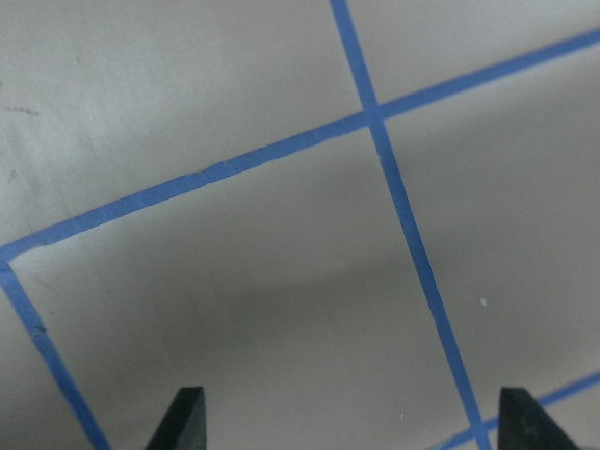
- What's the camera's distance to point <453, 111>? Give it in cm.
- Approx. 32.0 cm
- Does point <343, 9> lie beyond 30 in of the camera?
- No
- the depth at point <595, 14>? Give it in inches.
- Approx. 12.6 in
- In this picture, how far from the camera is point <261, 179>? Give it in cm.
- Approx. 31.6 cm
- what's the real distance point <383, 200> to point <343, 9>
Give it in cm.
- Approx. 12.5 cm
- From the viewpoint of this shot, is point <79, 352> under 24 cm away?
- No
